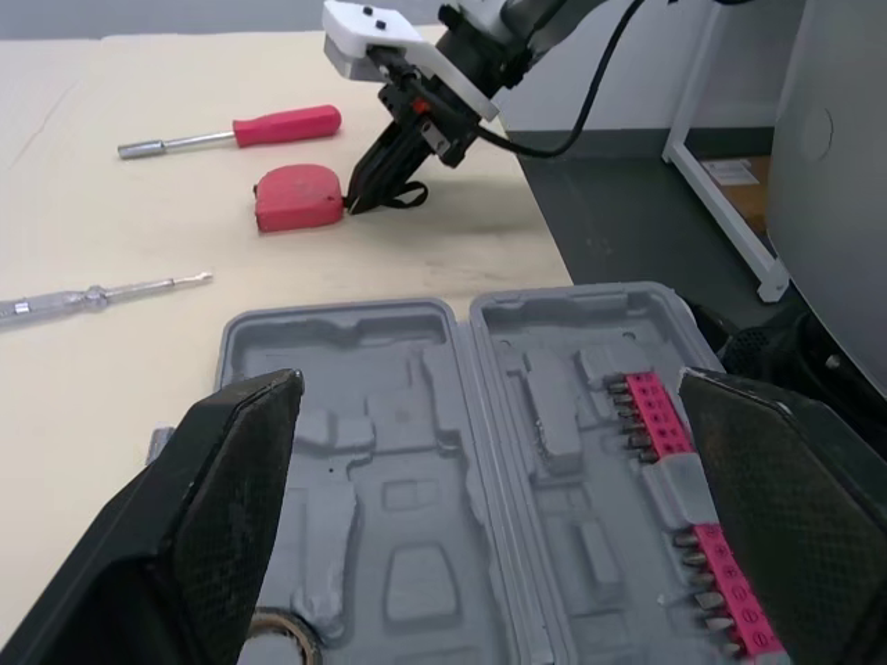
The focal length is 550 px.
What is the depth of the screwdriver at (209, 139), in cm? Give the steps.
Real span ≈ 17.6 cm
Edges: (118, 155), (340, 118)
Span in pixels = √((340 − 118)² + (155 − 118)²) = 225 px
Depth = focal length × real span / span in pixels = 550 × 17.6 / 225 = 43.0 cm
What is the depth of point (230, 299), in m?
0.323
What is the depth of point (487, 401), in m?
0.257
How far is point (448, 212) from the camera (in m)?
0.387
